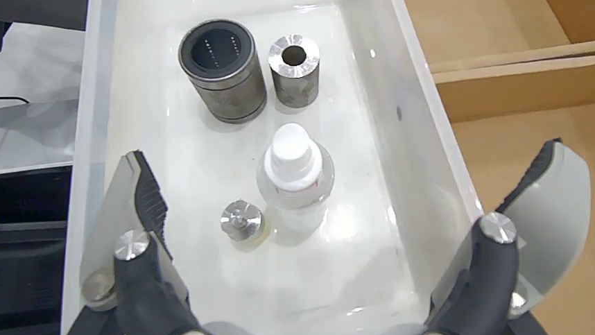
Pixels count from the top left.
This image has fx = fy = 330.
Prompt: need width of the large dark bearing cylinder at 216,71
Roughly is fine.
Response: Something like 48 mm.

